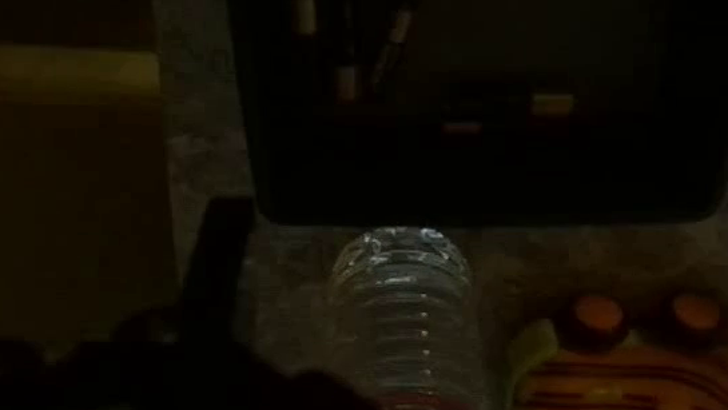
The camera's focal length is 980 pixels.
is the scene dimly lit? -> Yes, it's very dark.
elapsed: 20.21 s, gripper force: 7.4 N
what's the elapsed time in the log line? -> The elapsed time is 20.21 s.
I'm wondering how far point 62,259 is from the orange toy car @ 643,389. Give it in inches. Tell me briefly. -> Close to 19.9 in.
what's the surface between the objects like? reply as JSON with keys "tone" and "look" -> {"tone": "dark grayish", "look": "mottled"}
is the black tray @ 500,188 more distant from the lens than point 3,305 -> nope
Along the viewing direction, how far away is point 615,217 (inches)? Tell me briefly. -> Point 615,217 sits about 14.3 in away.
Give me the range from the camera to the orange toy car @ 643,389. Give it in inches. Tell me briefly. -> About 17.2 in from the camera.
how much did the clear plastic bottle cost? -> I can't tell the bottle's price from a photo.
